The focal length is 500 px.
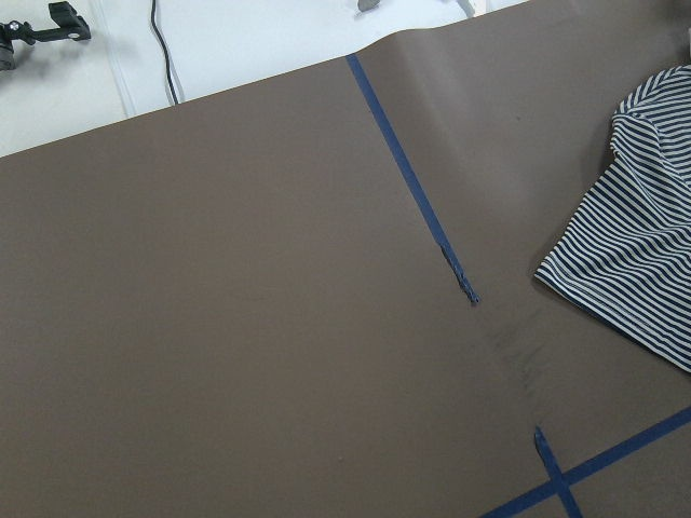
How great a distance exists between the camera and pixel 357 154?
43.8cm

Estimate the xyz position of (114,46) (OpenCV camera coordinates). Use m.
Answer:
(-0.256, -0.238, 0.554)

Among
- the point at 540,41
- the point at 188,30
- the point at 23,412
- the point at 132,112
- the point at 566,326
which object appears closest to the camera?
the point at 23,412

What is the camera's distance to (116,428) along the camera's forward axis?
0.359m

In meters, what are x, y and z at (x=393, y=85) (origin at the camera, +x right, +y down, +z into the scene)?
(0.043, -0.162, 0.461)

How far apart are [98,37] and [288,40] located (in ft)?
0.688

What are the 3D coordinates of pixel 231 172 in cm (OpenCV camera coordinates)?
(-9.6, -7.6, 42.3)

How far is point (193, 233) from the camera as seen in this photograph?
40.5 cm

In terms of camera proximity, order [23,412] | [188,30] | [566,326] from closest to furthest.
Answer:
[23,412] → [566,326] → [188,30]

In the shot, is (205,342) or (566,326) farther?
(566,326)

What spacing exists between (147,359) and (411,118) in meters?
0.301

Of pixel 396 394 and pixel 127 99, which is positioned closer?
pixel 396 394

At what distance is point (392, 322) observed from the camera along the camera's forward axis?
15.68 inches

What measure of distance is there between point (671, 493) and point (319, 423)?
0.273 m

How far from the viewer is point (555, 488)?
14.66 inches

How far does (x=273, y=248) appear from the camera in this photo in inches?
16.04

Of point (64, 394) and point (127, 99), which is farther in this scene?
point (127, 99)

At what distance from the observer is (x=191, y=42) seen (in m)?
0.568

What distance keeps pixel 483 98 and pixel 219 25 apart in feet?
1.047

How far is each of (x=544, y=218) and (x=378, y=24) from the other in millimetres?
324

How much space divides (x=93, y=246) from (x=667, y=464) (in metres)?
0.478

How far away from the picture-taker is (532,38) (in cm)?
49.1

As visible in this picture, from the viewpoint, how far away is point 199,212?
0.411m
